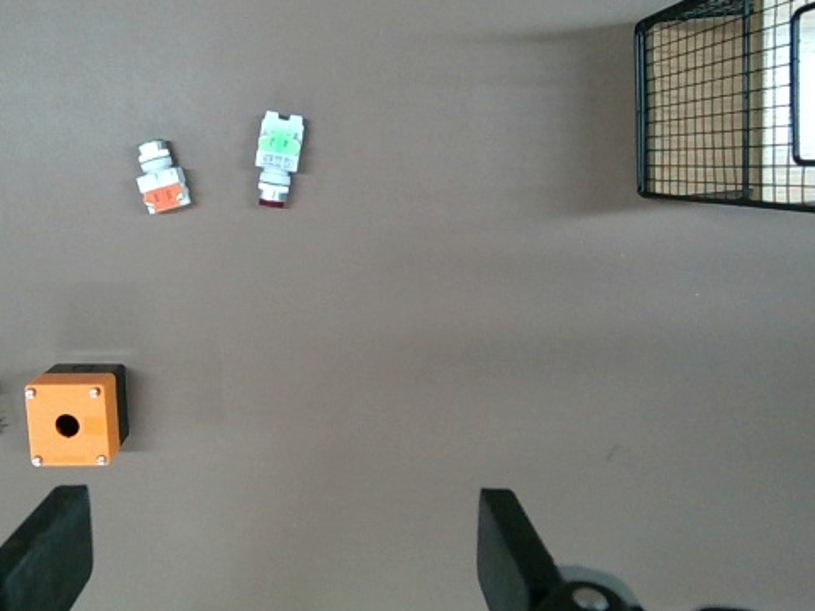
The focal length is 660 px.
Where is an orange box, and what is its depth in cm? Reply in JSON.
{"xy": [77, 414], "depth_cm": 58.6}
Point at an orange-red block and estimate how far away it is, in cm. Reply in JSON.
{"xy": [163, 184], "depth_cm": 58.3}
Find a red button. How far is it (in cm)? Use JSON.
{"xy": [281, 156], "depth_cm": 58.0}
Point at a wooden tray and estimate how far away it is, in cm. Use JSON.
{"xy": [761, 90], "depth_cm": 43.7}
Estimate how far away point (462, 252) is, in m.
0.623
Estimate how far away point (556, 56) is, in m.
0.593
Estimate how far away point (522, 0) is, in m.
0.586
